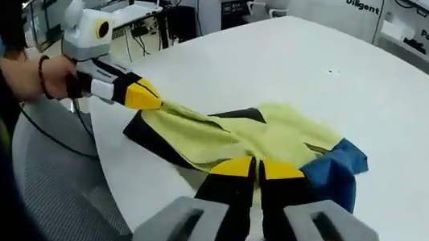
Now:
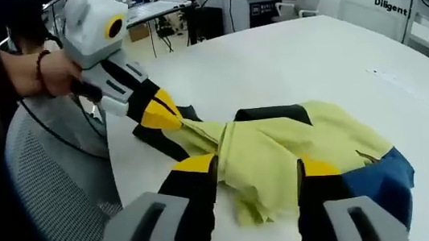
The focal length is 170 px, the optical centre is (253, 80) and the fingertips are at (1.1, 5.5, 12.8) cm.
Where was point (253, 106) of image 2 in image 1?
[217, 111]
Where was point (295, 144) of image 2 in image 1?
[252, 140]
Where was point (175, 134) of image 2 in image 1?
[153, 117]
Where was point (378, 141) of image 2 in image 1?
[330, 134]
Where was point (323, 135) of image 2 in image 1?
[277, 131]
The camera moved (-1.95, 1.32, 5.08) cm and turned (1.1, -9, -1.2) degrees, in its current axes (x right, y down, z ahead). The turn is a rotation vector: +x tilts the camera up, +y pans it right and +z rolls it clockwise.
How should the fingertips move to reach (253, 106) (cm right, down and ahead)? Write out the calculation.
In image 1: (217, 111)
Lens distortion: small
Without the rotation = (217, 111) rotated by (-1.1, 9, 1.2) degrees = (243, 113)
Disparity in x = 243 - 253 = -10 px
Pixels from centre = 243 - 253 = -10 px
Depth = (focal length * move right - pixels from centre * move ahead) / disparity = (170 * (-1.95) - (-10) * 5.08) / (-10) = (-331.5 - (-50.8)) / (-10) = -280.7 / (-10) = 28.1 cm
Right of the camera = (x - centre x) * depth / focal length = (253 - 253) * 28.1 / 170 = 0.0 cm
Down from the camera = (y - centre y) * depth / focal length = (106 - 80) * 28.1 / 170 = 4.3 cm
From the fingertips = (right, down, depth) - fingertips = (0.0, 4.3, 28.1) - (1.1, 5.5, 12.8) = (-1.1, -1.2, 15.3) cm
Between the fingers? no
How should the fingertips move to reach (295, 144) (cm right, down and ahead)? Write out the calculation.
In image 1: (252, 140)
Lens distortion: too large to triangulate
Depth ≈ 18.1 cm
Right of the camera ≈ 4.8 cm
Down from the camera ≈ 7.3 cm
From the fingertips = (right, down, depth) - fingertips = (4.8, 7.3, 18.1) - (1.1, 5.5, 12.8) = (3.7, 1.8, 5.3) cm
Between the fingers? no
